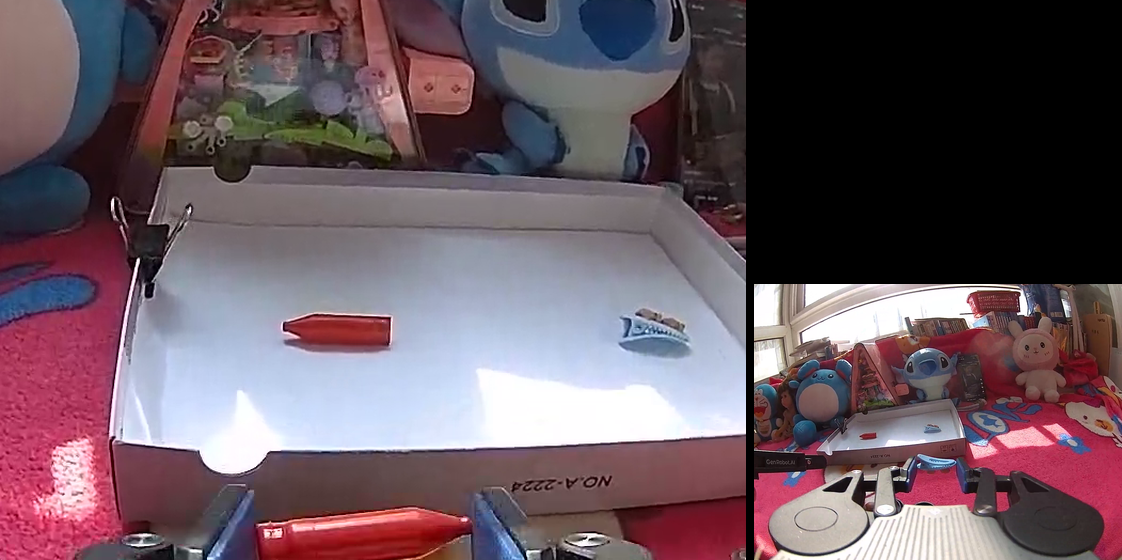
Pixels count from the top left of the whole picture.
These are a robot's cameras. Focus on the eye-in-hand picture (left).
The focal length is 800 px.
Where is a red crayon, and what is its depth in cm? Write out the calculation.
Location: (336, 331)
Opposite edges: (282, 330), (391, 333)
Span in the image = √((391 − 282)² + (333 − 330)²) = 109 px
Physical span ≈ 4.7 cm
Distance = focal length × physical span / span in the image = 800 × 4.7 / 109 = 34.5 cm
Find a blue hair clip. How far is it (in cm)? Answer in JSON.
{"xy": [655, 331], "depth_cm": 36.9}
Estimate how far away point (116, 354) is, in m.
0.323
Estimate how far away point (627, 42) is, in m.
0.418
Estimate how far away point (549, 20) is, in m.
0.416
